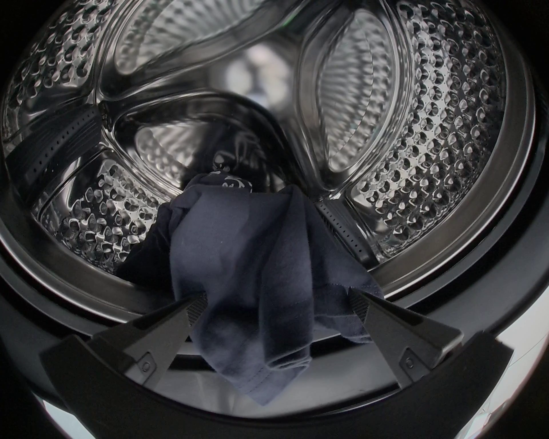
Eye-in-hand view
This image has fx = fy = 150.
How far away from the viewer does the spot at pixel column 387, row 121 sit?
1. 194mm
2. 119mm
1
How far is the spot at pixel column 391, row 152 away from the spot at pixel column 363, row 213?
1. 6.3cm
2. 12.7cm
2
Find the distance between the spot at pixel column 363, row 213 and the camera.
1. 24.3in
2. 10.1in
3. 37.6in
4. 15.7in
2
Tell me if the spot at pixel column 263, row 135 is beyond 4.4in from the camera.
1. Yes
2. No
1
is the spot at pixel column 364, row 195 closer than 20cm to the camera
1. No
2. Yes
1
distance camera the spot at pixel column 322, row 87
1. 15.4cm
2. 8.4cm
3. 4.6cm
1
